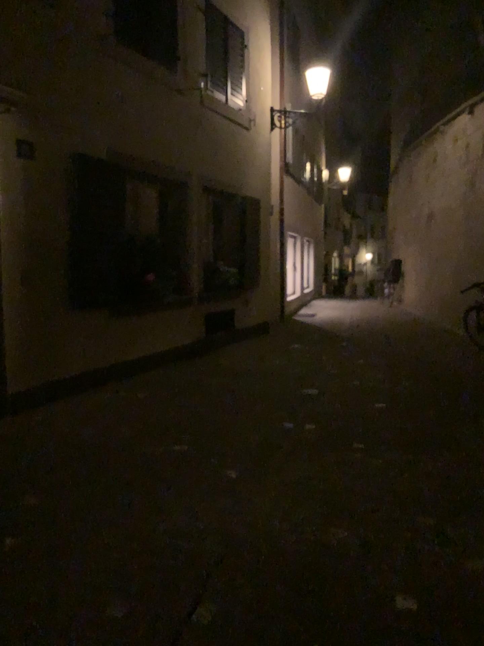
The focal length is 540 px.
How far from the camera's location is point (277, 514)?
125 inches

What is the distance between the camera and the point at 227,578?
258 cm

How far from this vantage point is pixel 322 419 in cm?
497

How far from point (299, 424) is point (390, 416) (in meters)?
0.84

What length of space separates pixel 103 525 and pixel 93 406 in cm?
205

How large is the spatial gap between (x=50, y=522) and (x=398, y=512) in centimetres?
197

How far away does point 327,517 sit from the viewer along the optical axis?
3.12m

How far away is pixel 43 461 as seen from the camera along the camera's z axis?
375 centimetres

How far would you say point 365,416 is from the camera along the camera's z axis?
497 cm

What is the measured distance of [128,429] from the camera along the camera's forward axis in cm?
445

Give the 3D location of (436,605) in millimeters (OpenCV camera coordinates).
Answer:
(830, 1231, 2311)

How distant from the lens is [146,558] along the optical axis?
272 centimetres

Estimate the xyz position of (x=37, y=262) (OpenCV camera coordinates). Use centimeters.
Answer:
(-185, -49, 495)

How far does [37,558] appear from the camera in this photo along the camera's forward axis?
2670 millimetres

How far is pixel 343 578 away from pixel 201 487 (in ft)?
4.02

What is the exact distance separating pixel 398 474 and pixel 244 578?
152cm

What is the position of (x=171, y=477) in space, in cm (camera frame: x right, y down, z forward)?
(-47, 108, 364)
